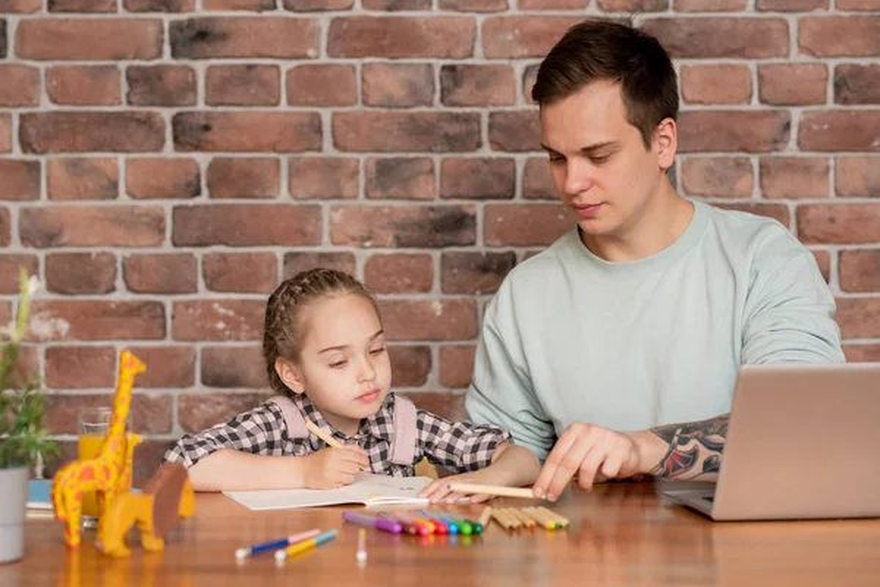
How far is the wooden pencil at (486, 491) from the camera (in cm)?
254.2
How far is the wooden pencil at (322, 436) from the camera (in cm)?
280.1
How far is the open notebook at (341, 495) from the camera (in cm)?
263.8
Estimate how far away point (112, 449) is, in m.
2.362
